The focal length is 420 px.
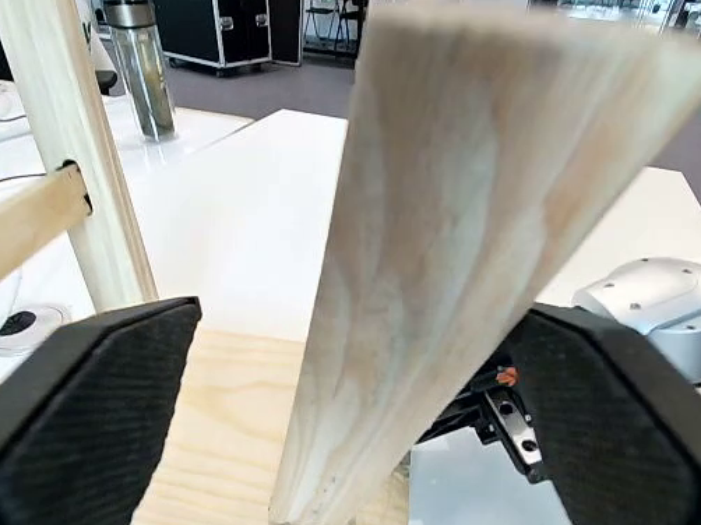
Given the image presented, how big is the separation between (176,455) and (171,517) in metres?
0.031

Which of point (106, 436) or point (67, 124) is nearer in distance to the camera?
point (106, 436)

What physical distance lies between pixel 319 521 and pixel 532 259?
0.164 meters

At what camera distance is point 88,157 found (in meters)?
0.226

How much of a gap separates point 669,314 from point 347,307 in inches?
7.96

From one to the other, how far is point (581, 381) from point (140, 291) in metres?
0.261

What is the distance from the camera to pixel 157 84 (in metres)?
0.652

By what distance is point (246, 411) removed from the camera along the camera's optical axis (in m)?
0.243

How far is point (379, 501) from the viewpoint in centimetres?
20.5

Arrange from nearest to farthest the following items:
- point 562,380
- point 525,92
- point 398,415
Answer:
1. point 525,92
2. point 562,380
3. point 398,415

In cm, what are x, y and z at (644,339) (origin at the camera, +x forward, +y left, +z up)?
(6.8, -4.7, -1.2)

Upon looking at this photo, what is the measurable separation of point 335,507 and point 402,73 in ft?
0.508

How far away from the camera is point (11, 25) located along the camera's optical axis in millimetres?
199

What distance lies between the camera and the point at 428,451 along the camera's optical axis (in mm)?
257

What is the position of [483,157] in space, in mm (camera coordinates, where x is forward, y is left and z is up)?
(54, -17, 13)

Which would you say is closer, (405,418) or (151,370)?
(151,370)

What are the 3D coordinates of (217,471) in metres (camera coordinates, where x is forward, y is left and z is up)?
(0.213, 0.069, -0.108)

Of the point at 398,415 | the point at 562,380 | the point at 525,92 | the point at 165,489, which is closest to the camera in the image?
the point at 525,92

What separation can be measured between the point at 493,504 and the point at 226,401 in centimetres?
16.3

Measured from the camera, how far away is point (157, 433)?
0.255 feet

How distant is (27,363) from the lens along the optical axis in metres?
0.062

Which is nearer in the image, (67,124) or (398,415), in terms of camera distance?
(398,415)

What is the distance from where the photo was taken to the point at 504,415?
0.663 ft
